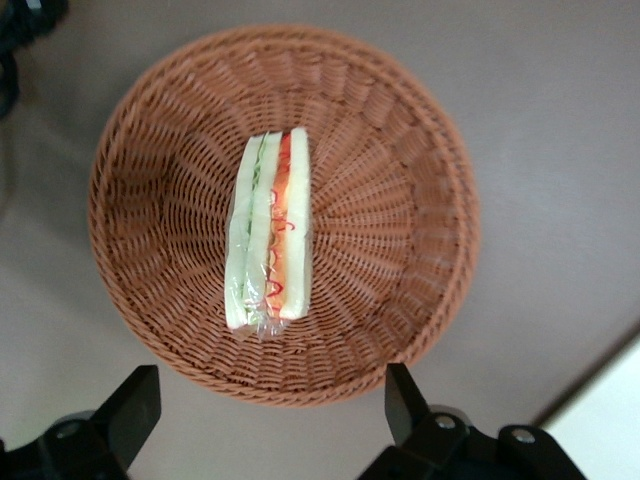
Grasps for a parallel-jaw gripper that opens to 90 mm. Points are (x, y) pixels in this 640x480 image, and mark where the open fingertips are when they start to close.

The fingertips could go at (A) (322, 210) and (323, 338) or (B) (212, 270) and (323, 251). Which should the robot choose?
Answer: B

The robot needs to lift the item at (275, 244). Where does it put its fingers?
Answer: [[206, 264], [328, 246]]

